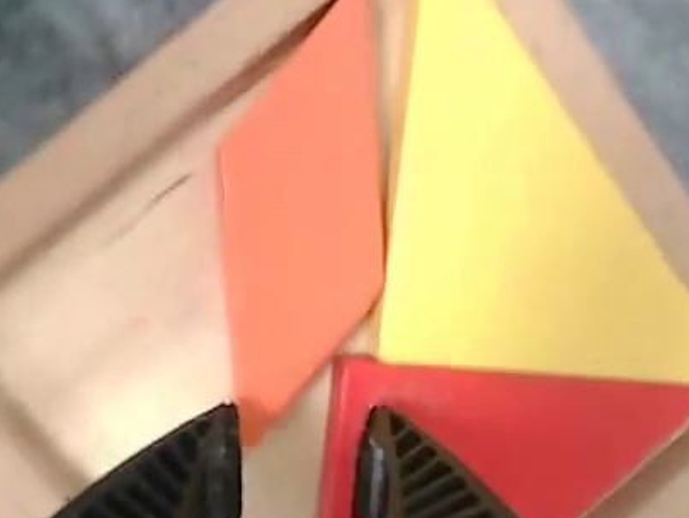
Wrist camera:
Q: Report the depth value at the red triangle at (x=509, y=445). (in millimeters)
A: ~136 millimeters.
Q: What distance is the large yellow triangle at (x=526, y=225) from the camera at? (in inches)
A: ~5 inches.
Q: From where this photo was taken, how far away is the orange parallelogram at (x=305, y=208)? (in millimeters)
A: ~127 millimeters.
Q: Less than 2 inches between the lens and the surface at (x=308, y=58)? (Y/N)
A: N.
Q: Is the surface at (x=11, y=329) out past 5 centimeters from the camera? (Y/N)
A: Y.
